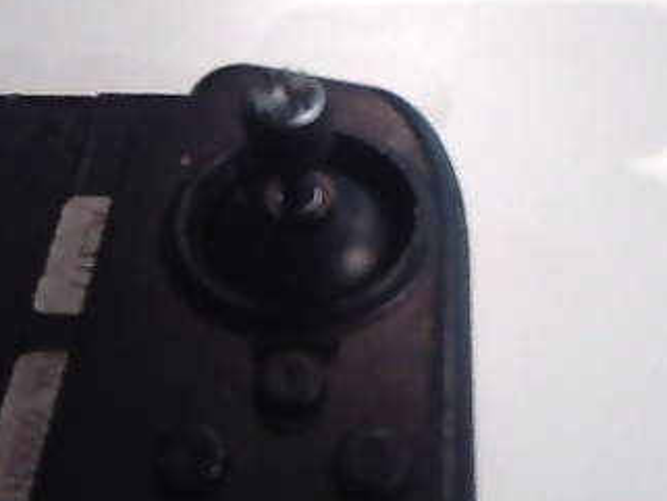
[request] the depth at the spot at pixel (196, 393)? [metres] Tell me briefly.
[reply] Around 0.099 m.
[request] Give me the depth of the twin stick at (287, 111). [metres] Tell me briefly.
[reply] Maybe 0.095 m.
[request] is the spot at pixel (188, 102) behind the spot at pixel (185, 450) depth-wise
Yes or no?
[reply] yes
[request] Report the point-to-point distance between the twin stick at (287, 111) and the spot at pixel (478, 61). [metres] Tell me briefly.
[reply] Best guess: 0.092 m.
